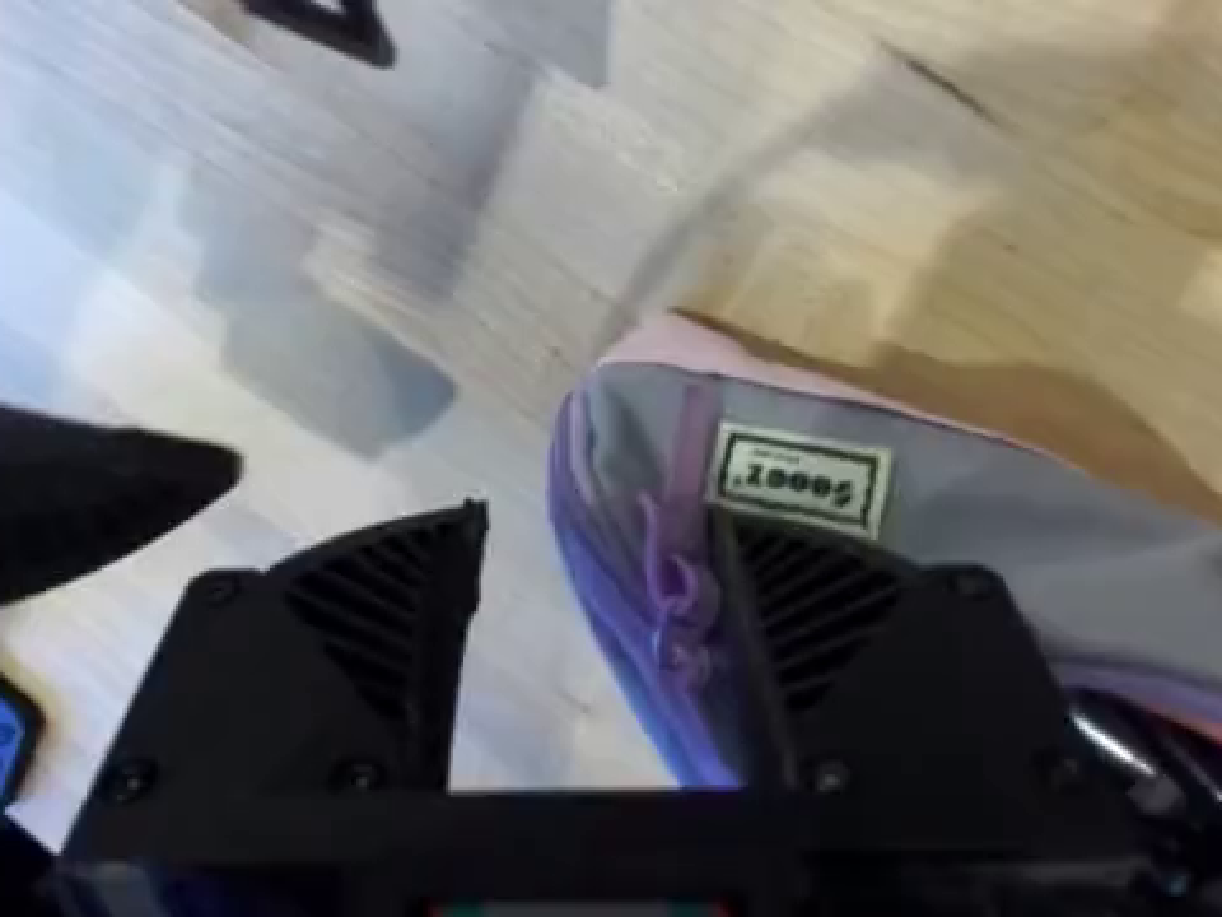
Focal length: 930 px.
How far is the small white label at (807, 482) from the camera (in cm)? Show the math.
Real size: about 4.3 cm
Opposite edges: (714, 466), (889, 496)
Size in pixels = sqrt((889 - 714)^2 + (496 - 466)^2) = 178 px
Distance from the camera = focal length * real size / size in pixels = 930 * 4.3 / 178 = 22.5 cm
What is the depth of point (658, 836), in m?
0.096
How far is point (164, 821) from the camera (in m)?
0.101
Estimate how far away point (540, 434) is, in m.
0.284
